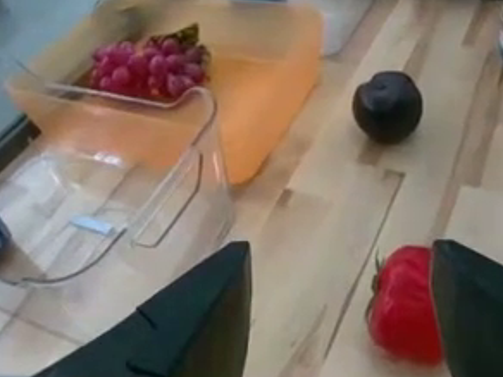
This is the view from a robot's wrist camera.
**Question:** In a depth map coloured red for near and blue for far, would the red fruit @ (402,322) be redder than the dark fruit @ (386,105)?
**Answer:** yes

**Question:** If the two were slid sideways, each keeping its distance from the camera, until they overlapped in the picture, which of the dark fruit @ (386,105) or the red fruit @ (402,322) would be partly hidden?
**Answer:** the dark fruit

